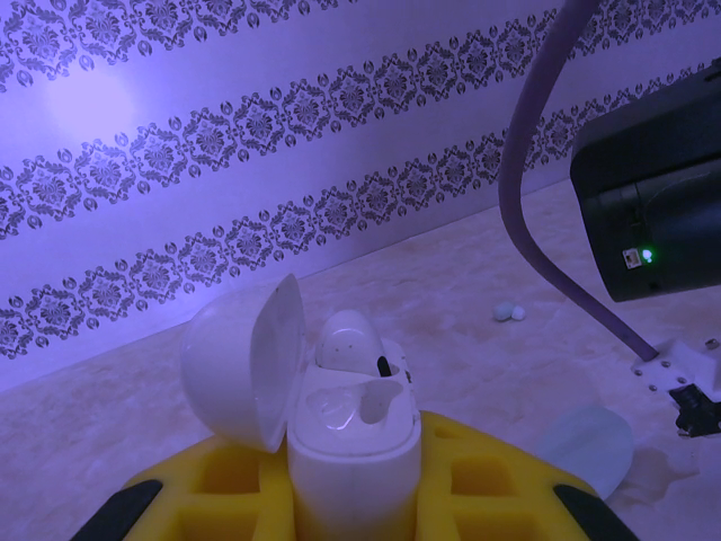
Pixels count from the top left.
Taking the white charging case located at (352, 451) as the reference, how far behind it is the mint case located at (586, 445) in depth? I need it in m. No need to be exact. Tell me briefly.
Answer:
Close to 0.18 meters.
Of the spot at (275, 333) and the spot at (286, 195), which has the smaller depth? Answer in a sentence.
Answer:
The spot at (275, 333) is in front.
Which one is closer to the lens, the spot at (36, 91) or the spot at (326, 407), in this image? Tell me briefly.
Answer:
The spot at (326, 407), I think.
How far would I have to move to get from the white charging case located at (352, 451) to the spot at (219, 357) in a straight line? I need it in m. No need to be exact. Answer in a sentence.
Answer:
That's roughly 0.02 meters.
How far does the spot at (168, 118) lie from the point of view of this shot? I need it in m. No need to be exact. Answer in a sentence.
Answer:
It's about 0.49 meters away.
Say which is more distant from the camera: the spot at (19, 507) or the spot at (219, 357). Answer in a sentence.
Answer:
The more distant is the spot at (19, 507).
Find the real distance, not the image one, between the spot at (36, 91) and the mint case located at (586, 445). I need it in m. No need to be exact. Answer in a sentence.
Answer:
It's about 0.57 meters.
